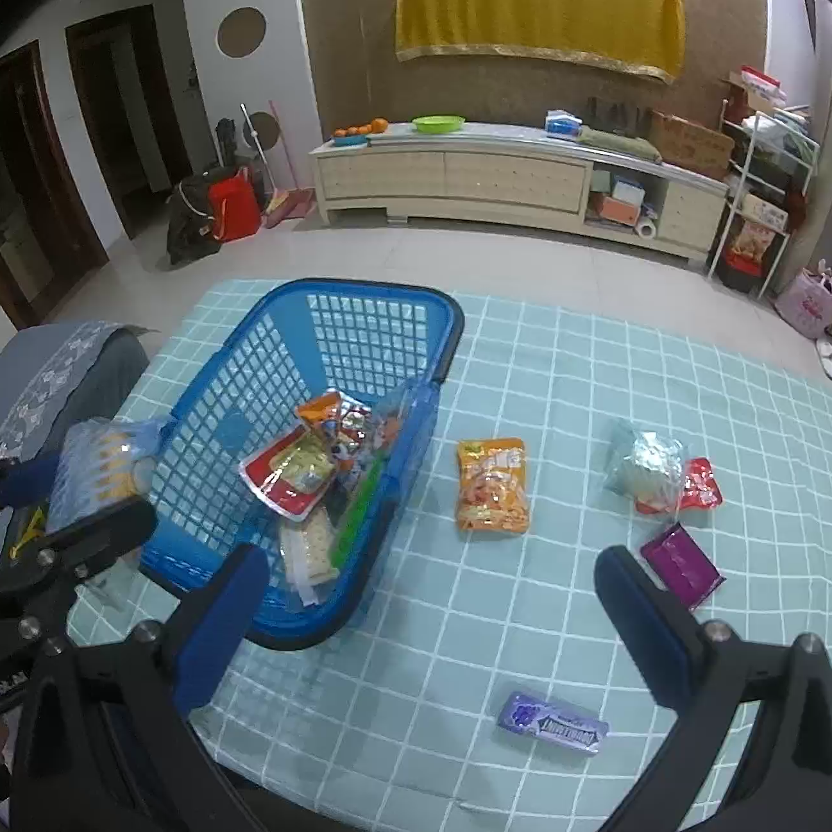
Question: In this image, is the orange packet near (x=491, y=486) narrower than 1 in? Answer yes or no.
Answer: no

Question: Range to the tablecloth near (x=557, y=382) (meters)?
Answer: 0.396 m, roughly.

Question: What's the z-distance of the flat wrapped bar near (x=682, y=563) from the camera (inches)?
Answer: The camera is 10.7 in from the flat wrapped bar near (x=682, y=563).

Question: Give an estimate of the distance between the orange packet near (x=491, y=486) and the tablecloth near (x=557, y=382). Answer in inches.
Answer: Just about 5.8 in.

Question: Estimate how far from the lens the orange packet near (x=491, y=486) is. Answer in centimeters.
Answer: Roughly 32.5 cm.

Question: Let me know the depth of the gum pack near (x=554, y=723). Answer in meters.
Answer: Roughly 0.205 m from the viewpoint.

